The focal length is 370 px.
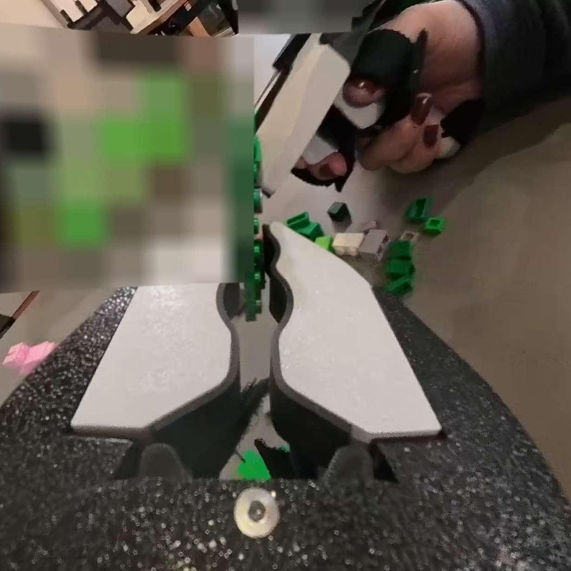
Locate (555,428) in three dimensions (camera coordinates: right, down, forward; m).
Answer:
(0.082, 0.043, 0.130)

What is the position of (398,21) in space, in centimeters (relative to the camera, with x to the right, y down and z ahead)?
(5.1, -12.4, 16.8)

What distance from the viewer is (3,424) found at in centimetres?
6.2

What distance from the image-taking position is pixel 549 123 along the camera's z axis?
0.203m

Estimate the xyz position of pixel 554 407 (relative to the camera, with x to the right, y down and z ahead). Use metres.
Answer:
(0.084, 0.037, 0.133)

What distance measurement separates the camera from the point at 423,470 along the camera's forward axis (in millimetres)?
63

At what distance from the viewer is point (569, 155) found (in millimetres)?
186

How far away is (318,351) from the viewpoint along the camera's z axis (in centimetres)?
8.1

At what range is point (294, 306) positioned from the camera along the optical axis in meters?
0.090

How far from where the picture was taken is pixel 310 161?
0.605 ft

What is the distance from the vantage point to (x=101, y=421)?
64 millimetres

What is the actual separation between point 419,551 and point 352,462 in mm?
14

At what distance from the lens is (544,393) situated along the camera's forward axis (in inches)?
5.38
